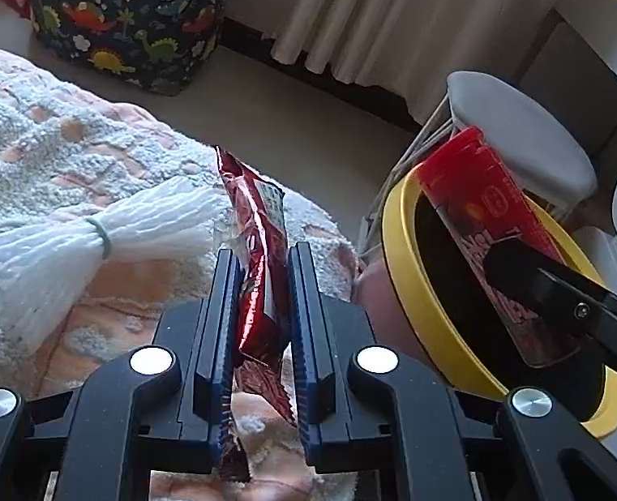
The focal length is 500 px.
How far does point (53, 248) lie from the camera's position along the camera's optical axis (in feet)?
0.68

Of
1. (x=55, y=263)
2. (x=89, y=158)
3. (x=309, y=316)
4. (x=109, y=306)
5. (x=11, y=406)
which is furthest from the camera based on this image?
(x=89, y=158)

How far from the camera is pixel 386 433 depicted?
0.08 meters

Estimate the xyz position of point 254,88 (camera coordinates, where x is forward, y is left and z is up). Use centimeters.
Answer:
(135.7, 15.2, 45.7)

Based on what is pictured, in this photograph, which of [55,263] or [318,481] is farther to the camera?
[318,481]

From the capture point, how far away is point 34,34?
111.7 cm

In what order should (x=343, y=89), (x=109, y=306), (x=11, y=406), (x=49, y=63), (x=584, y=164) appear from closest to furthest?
(x=11, y=406), (x=109, y=306), (x=584, y=164), (x=49, y=63), (x=343, y=89)

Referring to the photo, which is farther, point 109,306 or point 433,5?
point 433,5

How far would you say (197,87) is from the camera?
1255 mm

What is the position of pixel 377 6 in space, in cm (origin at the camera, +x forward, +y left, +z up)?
(116.9, -19.0, 61.9)

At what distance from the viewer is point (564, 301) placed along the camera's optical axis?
0.479 feet

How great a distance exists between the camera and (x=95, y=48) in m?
1.04

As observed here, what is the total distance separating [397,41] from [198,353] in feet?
4.46

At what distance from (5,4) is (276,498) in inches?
59.52

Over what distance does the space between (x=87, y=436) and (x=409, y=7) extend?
53.02 inches

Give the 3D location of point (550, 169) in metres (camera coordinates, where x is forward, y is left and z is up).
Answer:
(0.766, -0.410, 0.118)

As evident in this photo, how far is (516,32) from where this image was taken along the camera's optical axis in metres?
1.19

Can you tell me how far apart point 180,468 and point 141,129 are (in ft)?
1.02

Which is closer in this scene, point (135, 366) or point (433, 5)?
point (135, 366)

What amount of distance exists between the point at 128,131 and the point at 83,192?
0.07 meters

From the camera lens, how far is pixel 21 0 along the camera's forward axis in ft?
3.76

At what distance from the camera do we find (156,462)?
73mm

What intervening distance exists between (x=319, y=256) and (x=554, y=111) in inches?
51.58
